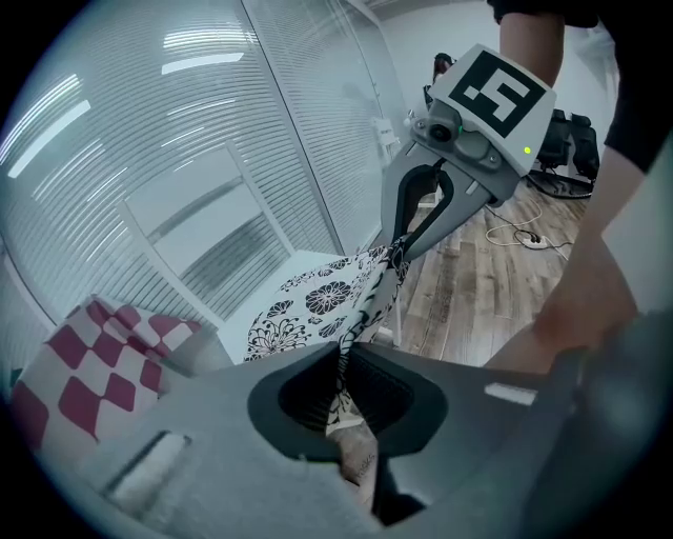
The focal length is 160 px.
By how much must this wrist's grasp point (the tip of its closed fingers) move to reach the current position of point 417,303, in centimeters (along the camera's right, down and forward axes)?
(39.6, 14.4, 63.5)

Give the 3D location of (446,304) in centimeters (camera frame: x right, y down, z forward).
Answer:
(53.0, 19.6, 68.0)

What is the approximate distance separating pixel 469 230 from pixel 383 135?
104.8cm

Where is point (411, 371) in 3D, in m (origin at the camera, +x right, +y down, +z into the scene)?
(0.034, 0.050, 0.062)

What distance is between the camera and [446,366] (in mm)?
60

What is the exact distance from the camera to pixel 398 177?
5.48 inches

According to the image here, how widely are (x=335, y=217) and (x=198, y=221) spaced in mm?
672

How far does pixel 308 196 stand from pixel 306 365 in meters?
0.79

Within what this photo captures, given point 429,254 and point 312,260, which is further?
point 429,254

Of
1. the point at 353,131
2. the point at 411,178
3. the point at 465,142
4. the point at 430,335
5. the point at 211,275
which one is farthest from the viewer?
the point at 353,131

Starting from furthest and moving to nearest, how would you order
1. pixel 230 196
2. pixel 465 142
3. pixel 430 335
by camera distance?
pixel 430 335 → pixel 230 196 → pixel 465 142

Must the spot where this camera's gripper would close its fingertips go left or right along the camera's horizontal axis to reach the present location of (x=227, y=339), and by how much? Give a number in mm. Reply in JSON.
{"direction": "left", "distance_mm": 309}

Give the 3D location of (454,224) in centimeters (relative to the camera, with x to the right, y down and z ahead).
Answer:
(10.1, -3.5, 11.8)

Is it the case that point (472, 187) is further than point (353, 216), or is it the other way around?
point (353, 216)

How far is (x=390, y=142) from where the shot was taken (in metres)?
1.21

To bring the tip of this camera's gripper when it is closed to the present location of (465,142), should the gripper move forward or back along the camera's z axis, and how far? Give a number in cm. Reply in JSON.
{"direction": "back", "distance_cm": 2.2}

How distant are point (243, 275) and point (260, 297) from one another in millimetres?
194

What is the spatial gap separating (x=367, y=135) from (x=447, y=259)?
104.8cm

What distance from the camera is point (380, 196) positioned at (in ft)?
4.14

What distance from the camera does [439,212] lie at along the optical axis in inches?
4.87

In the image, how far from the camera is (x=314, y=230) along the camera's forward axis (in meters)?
0.82

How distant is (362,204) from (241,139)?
0.82 m

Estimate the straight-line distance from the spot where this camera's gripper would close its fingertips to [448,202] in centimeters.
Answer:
14.0

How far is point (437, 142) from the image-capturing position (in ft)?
0.34

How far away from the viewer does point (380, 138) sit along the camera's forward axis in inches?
42.94

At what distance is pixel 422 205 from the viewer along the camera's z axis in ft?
4.35
